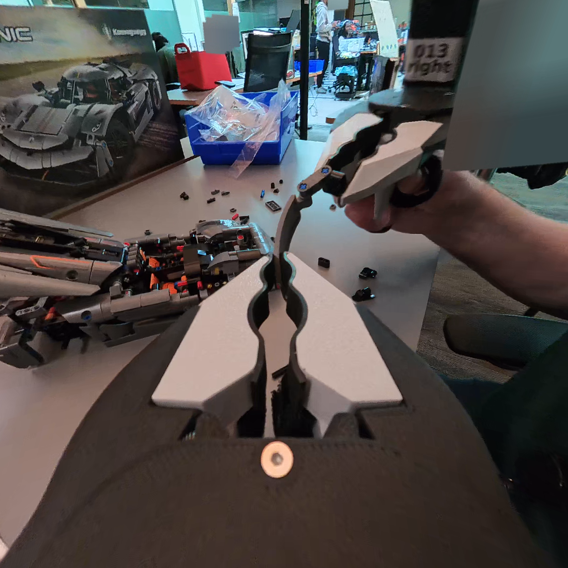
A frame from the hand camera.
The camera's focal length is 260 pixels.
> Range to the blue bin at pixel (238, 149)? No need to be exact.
55 cm
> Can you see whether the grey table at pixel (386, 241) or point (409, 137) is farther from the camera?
The grey table at pixel (386, 241)
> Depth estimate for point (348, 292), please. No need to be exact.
28 cm
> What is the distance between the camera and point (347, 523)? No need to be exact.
4 cm
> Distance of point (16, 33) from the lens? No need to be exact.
35 cm
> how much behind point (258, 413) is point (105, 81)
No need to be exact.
26 cm
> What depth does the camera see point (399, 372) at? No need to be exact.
7 cm
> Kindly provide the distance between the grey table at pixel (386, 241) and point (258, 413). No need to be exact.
27 cm
